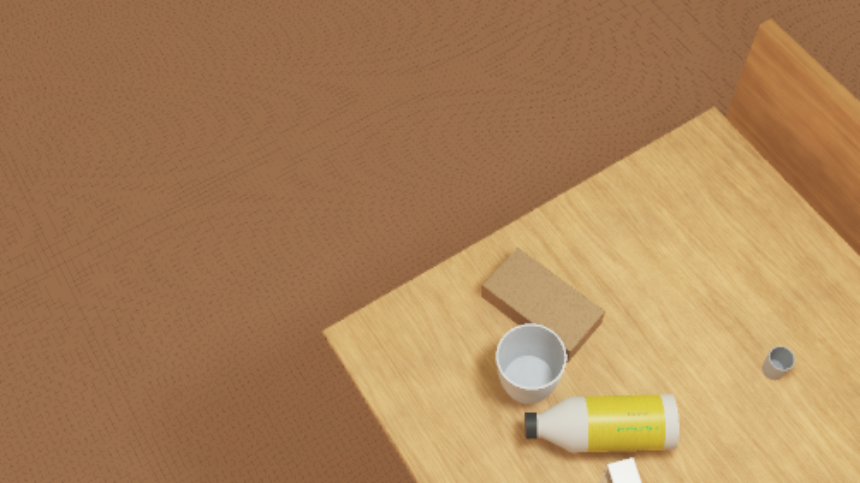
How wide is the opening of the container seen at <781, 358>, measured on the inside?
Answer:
28 mm
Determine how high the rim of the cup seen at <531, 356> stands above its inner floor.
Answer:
71 mm
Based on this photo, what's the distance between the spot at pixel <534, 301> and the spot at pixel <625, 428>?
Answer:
193 mm
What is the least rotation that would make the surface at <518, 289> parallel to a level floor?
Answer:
0 deg
